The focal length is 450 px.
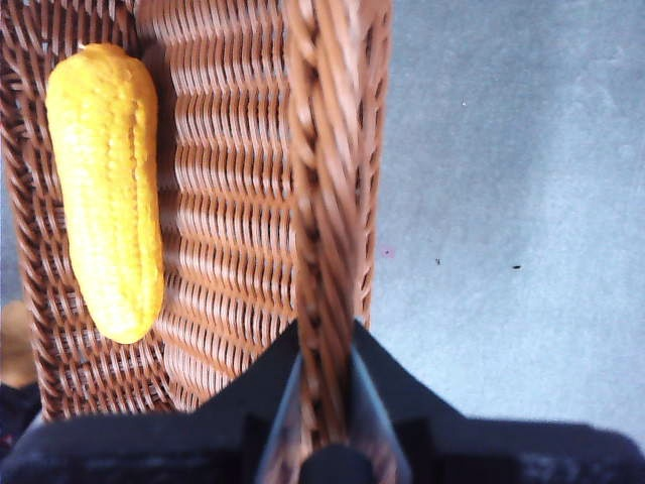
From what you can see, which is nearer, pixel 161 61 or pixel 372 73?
pixel 372 73

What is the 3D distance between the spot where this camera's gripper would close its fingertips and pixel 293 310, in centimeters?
4.8

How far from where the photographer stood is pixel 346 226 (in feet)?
0.348

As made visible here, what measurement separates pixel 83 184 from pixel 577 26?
31.1cm

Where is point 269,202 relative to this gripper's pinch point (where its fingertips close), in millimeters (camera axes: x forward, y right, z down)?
(47, -24, -41)

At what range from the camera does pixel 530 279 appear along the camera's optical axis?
0.318m

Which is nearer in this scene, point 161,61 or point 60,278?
point 161,61

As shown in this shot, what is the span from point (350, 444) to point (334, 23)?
0.289ft

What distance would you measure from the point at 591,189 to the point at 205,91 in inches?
10.07

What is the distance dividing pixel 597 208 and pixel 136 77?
289 millimetres

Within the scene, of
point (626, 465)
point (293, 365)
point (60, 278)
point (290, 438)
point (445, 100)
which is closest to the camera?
point (626, 465)

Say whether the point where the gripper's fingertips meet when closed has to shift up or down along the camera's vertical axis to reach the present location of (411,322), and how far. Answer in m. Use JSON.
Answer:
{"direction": "down", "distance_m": 0.035}

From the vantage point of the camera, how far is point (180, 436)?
55mm

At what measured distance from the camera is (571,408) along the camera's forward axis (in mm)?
320

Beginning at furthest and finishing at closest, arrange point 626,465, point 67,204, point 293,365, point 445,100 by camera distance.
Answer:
1. point 445,100
2. point 67,204
3. point 293,365
4. point 626,465

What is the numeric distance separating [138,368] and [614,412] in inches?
12.31

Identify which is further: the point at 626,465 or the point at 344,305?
the point at 344,305

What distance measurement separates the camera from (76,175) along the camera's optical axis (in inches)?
7.82

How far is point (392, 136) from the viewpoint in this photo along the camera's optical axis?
0.328m

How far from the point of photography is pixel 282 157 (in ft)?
0.573

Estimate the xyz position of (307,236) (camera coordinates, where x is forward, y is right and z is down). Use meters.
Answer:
(0.107, -0.005, -0.001)

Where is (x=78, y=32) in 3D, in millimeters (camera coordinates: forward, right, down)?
(223, -124, -102)

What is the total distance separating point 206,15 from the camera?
0.623 feet

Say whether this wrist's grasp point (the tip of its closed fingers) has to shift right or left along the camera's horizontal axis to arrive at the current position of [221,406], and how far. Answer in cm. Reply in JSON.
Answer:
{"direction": "left", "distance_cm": 1.9}

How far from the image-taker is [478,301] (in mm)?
326

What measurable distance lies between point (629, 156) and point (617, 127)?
2.1 centimetres

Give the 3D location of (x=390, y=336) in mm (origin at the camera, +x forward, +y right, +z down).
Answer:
(340, 45, 72)
